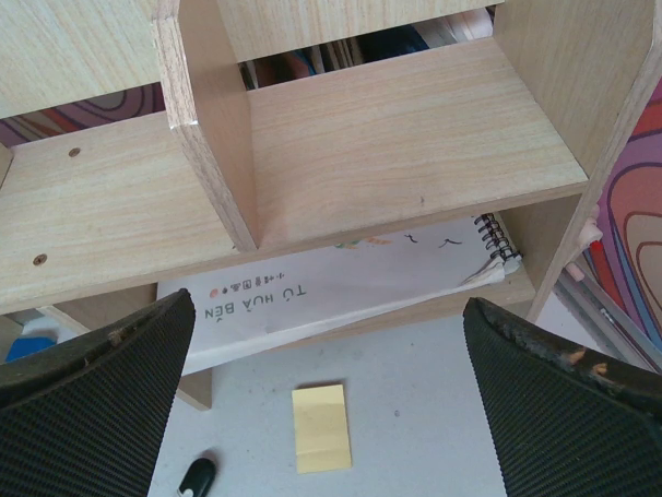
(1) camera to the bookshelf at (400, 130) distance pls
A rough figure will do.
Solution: The depth is 11 inches.
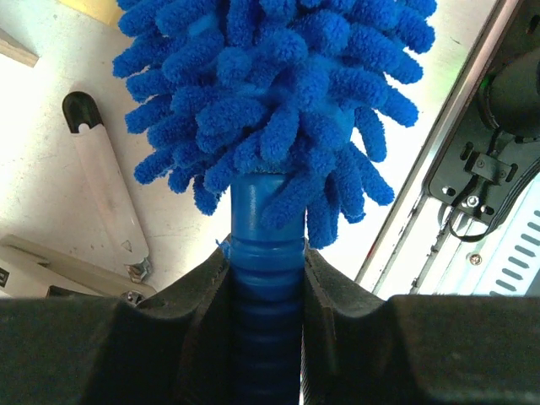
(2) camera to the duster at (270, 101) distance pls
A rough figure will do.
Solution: The depth is 4 inches.
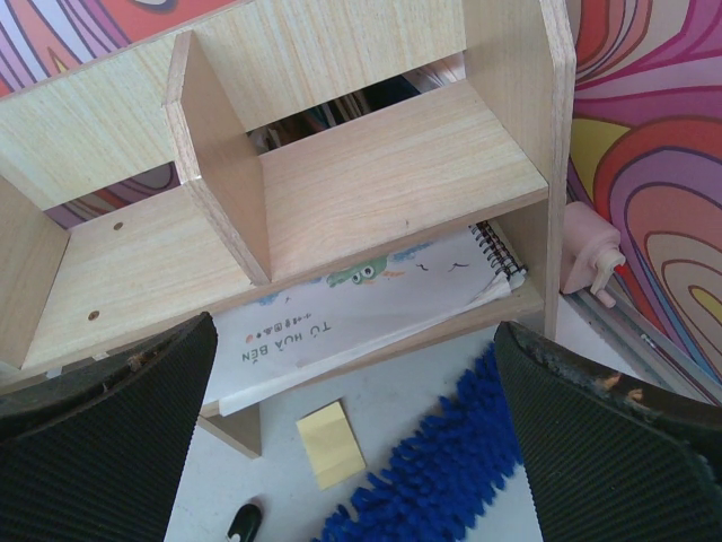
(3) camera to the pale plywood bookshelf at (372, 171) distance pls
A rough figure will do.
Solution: The depth is 13 inches.
